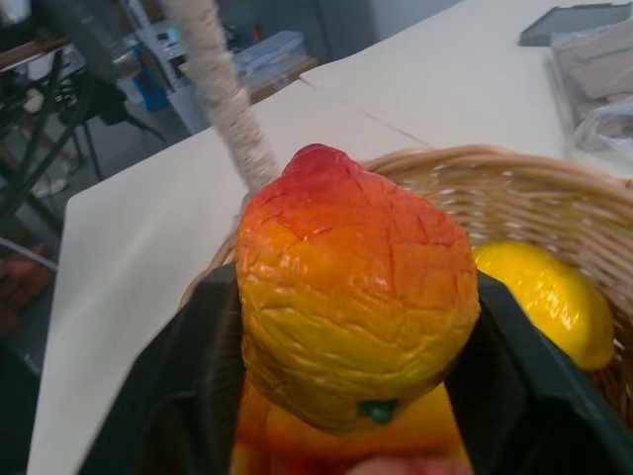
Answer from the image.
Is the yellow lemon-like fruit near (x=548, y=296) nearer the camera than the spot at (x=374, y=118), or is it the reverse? yellow lemon-like fruit near (x=548, y=296)
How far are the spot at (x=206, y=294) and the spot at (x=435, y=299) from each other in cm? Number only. 4.1
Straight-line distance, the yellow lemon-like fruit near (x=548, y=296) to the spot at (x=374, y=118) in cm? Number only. 35.1
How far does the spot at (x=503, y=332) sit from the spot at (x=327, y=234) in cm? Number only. 3.3
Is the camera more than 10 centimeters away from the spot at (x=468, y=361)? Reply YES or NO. NO
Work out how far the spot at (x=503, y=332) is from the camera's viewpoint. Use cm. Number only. 6.4
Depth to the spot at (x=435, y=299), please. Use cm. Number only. 6.4
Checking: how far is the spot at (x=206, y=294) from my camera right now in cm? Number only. 7.2
